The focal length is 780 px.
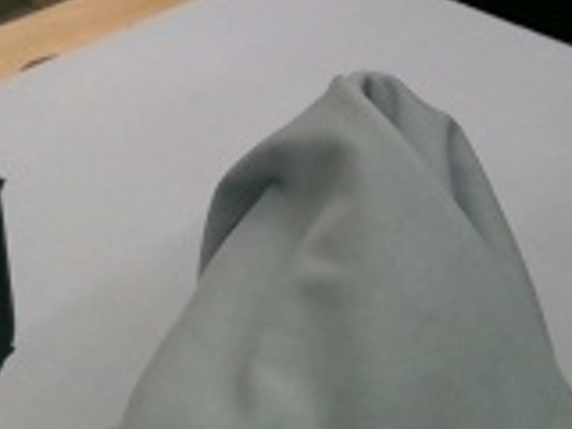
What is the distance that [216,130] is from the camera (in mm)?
438

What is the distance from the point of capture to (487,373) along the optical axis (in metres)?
0.169

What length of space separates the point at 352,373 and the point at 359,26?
1.322 feet

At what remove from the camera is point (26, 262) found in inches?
14.03

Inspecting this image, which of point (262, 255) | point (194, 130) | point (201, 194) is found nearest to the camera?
point (262, 255)

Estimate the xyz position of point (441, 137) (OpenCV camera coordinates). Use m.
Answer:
(0.045, -0.023, 0.225)

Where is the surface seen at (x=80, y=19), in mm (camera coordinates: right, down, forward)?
(-150, -142, 554)

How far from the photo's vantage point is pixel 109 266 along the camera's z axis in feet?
1.168

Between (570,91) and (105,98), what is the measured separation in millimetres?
286

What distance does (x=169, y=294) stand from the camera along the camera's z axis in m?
0.346

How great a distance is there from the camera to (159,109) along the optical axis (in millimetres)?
451

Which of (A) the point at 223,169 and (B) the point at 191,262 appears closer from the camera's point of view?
(B) the point at 191,262

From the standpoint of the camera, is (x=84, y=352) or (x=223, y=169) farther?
(x=223, y=169)

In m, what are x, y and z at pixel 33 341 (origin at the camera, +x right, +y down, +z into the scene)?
(-0.104, 0.052, 0.323)

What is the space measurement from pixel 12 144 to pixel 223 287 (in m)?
0.251

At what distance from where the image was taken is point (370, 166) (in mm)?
190

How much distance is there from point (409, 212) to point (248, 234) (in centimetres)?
6.1

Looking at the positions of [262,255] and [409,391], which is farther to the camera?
[262,255]

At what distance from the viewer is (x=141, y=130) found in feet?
1.424

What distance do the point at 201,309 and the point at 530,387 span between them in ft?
0.281

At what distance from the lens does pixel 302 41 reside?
0.517m

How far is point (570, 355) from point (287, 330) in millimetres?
188

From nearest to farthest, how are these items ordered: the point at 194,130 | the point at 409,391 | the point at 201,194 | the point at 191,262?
the point at 409,391 < the point at 191,262 < the point at 201,194 < the point at 194,130
